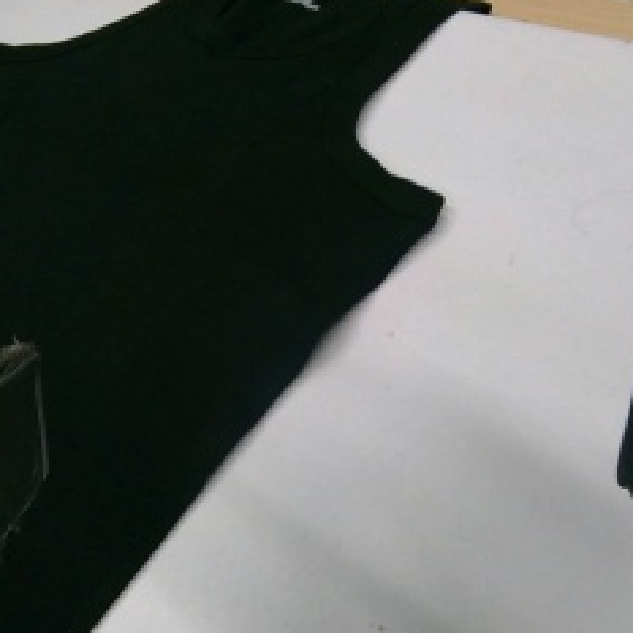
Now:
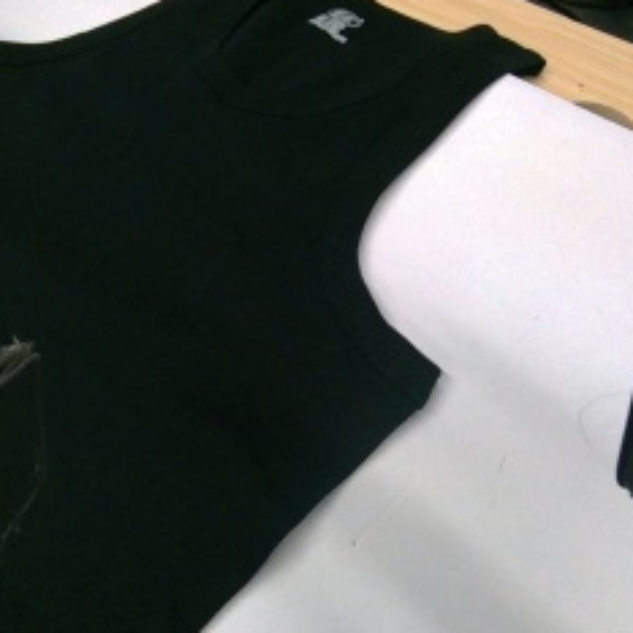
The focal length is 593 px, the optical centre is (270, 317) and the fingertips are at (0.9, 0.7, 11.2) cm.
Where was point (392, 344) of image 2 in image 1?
[396, 186]
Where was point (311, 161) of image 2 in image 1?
[304, 83]
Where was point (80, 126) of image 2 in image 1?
[97, 90]
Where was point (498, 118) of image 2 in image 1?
[459, 38]
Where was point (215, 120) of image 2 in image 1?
[216, 70]
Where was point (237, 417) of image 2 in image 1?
[268, 256]
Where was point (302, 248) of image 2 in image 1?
[307, 137]
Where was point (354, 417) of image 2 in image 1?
[373, 241]
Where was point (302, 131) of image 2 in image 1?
[293, 66]
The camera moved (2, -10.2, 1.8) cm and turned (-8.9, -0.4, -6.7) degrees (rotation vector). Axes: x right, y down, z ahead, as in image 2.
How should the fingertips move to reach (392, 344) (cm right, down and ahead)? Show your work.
Same point in image 1: (396, 186)
Lens distortion: small
Without the rotation = (396, 186) rotated by (8.9, 0.4, 6.7) degrees = (427, 102)
Shift in y = 102 − 344 = -242 px
Pixels from centre = 102 − 317 = -215 px
Depth = (focal length × move down − pixels from centre × move ahead) / shift = (593 × (-10.2) − (-215) × 1.8) / (-242) = (-6048.6 − (-387)) / (-242) = -5661.6 / (-242) = 23.4 cm
Right of the camera = (x − centre x) × depth / focal length = (392 − 270) × 23.4 / 593 = 4.8 cm
Down from the camera = (y − centre y) × depth / focal length = (344 − 317) × 23.4 / 593 = 1.1 cm
Offset = (right, down, depth) − fingertips = (4.8, 1.1, 23.4) − (0.9, 0.7, 11.2) = (3.9, 0.4, 12.2) cm
Would the fingertips close on that exact spot? no
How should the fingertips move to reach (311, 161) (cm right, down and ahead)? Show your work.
Same point in image 1: (304, 83)
Lens distortion: small
Without the rotation = (304, 83) rotated by (8.9, 0.4, 6.7) degrees = (346, -25)
Shift in y = -25 − 161 = -186 px
Pixels from centre = -25 − 317 = -342 px
Depth = (focal length × move down − pixels from centre × move ahead) / shift = (593 × (-10.2) − (-342) × 1.8) / (-186) = (-6048.6 − (-615.6)) / (-186) = -5433 / (-186) = 29.2 cm
Right of the camera = (x − centre x) × depth / focal length = (311 − 270) × 29.2 / 593 = 2.0 cm
Down from the camera = (y − centre y) × depth / focal length = (161 − 317) × 29.2 / 593 = -7.7 cm
Offset = (right, down, depth) − fingertips = (2.0, -7.7, 29.2) − (0.9, 0.7, 11.2) = (1.1, -8.4, 18.0) cm
Would the fingertips close on that exact spot? no
